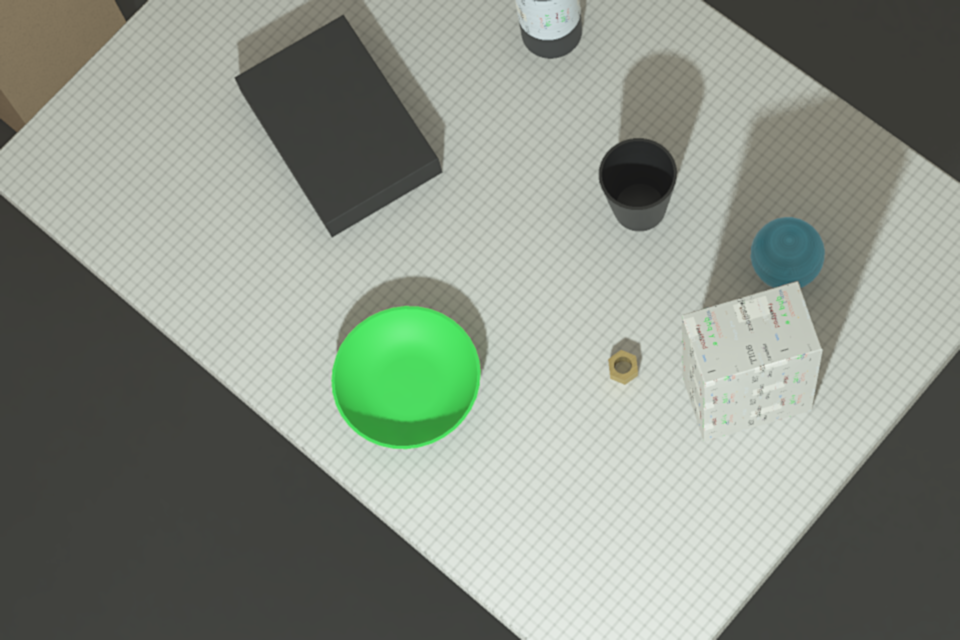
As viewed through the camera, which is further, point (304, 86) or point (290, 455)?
point (290, 455)

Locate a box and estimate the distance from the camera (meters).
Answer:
[338, 125], 1.936 meters

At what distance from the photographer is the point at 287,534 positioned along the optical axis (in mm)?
2727

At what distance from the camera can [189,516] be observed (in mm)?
2749

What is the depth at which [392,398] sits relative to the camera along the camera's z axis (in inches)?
73.67

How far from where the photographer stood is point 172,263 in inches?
76.49

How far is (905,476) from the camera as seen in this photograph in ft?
8.764

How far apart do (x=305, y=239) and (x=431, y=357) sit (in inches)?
6.84

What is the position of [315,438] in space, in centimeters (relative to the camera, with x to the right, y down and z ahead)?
(-15.1, 10.9, 187.0)

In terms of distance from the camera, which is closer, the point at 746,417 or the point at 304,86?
the point at 746,417

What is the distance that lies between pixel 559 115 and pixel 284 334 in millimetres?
337

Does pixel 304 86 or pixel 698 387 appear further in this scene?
pixel 304 86

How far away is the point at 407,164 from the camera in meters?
1.916

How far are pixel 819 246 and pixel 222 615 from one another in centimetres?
117.5

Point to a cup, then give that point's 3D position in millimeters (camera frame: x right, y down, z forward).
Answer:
(638, 182), at (149, -129, 1917)

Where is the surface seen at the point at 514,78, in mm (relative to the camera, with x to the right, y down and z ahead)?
(33, -234, 1973)

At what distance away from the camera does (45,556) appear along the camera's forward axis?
275.0cm

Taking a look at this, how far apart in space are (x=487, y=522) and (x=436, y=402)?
0.122 meters

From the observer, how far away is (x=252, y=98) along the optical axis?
1.955 m
